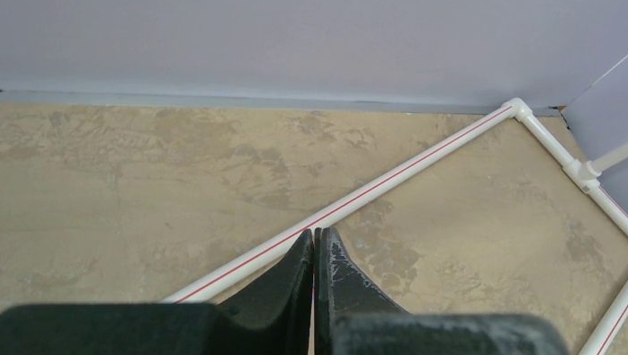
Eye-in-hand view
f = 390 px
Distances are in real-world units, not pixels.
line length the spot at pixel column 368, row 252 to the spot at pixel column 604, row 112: 66.1 cm
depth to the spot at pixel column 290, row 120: 62.2 cm
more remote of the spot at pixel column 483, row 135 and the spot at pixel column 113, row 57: The spot at pixel column 483, row 135
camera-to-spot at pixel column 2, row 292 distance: 41.2 cm
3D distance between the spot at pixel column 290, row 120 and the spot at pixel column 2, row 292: 40.4 cm
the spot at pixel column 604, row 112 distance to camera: 79.3 cm
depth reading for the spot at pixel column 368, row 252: 54.1 cm
